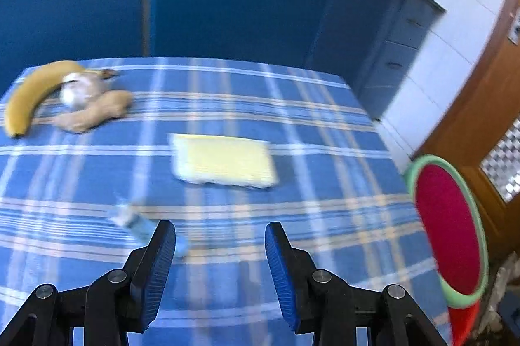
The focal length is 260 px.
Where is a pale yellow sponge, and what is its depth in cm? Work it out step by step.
Position in the image: (223, 160)
Edge pixels: (172, 157), (274, 164)
Apparent size = √((274 − 172)² + (164 − 157)²) = 102 px
True size ≈ 9.0 cm
Depth = focal length × true size ÷ apparent size = 260 × 9.0 ÷ 102 = 22.9 cm
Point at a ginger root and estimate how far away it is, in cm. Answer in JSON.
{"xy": [91, 115], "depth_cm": 23.9}
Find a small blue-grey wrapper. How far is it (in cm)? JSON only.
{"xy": [142, 230], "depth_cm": 18.7}
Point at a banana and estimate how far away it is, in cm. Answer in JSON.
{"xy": [30, 94], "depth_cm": 24.1}
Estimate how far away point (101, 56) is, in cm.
44.7
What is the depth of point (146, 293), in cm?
7.1
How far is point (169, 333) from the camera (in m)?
0.141
